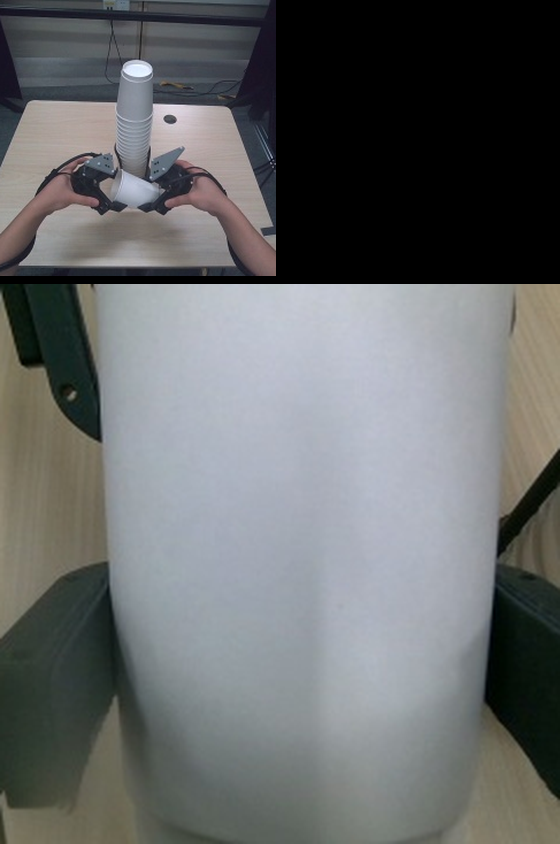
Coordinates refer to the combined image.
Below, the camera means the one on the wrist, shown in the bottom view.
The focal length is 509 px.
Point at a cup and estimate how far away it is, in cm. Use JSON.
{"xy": [302, 460], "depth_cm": 6.5}
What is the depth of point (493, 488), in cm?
7.6
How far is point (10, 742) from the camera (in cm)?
6.7
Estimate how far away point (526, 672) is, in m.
0.079
